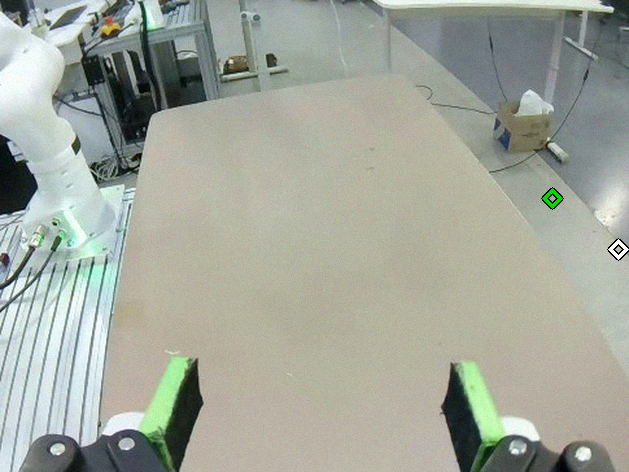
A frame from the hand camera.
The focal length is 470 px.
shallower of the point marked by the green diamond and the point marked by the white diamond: The point marked by the white diamond
